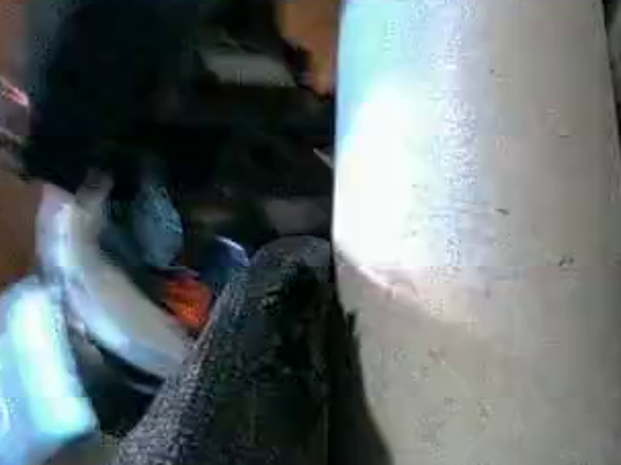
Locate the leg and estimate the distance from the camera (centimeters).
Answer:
[480, 224], 9.0 centimeters

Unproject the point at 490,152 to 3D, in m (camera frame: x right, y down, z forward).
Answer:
(0.021, -0.009, 0.092)

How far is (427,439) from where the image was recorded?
0.08 meters

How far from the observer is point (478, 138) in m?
0.09

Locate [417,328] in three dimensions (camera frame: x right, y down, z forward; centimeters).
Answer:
(1.2, 1.1, 8.8)

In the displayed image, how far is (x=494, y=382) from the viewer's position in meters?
0.08

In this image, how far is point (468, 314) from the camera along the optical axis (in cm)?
8.7

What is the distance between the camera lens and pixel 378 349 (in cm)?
9.0

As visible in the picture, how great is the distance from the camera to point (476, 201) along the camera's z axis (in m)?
0.09

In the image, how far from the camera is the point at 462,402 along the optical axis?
0.276 ft

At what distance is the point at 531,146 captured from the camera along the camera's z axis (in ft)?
0.30
